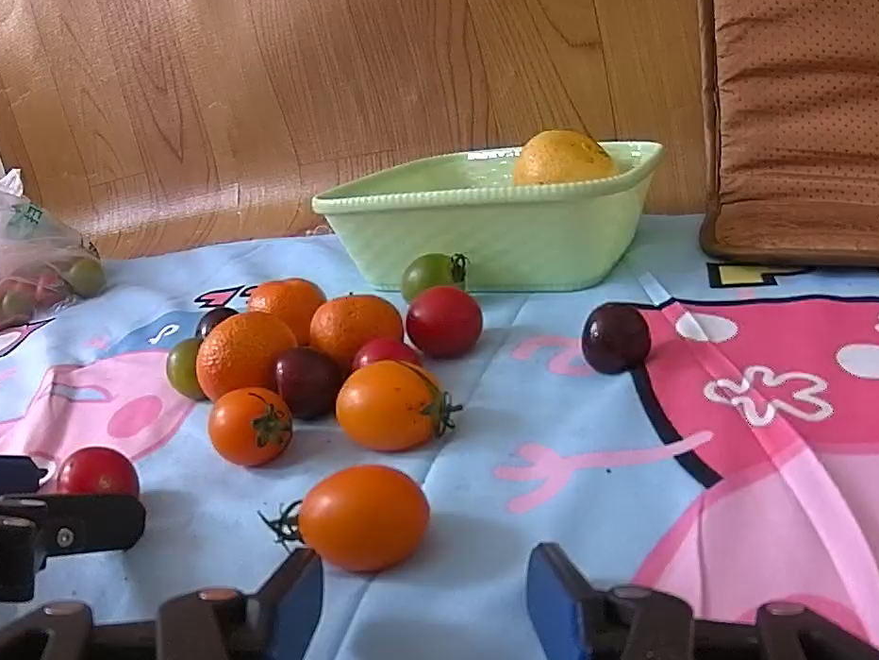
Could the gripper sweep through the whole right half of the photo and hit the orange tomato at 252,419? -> No
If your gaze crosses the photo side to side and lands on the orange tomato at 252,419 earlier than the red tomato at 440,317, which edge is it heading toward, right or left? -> Right
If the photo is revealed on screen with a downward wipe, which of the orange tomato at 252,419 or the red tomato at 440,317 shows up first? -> The red tomato
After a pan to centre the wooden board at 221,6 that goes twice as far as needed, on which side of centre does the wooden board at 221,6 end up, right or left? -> Right
